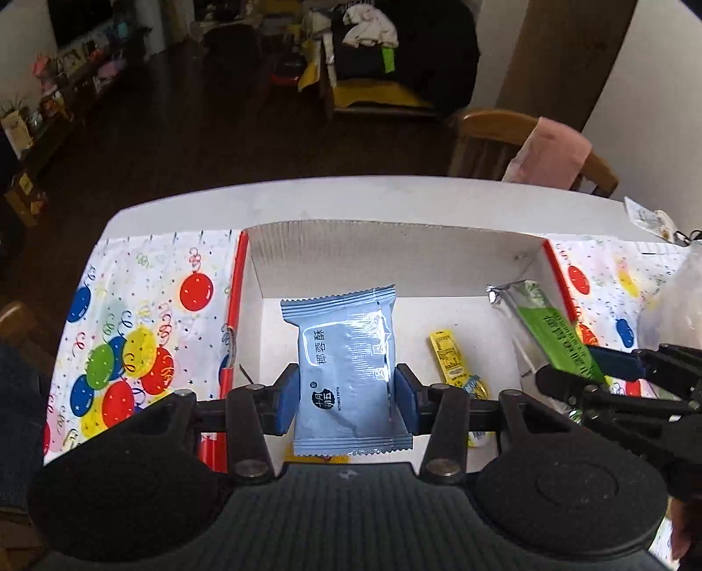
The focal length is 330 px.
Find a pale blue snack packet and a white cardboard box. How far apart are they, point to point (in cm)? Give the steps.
Pale blue snack packet: pixel (347, 411), depth ~ 14.3 cm
White cardboard box: pixel (439, 270), depth ~ 31.0 cm
Difference in the image plane ~ 11.7 cm
Depth difference = 31.0 - 14.3 = 16.7 cm
Distance = sqrt(difference in the image plane**2 + depth difference**2) = sqrt(11.7**2 + 16.7**2) = 20.4 cm
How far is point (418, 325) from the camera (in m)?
0.33
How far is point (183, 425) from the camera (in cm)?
7.4
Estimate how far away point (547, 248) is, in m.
0.27
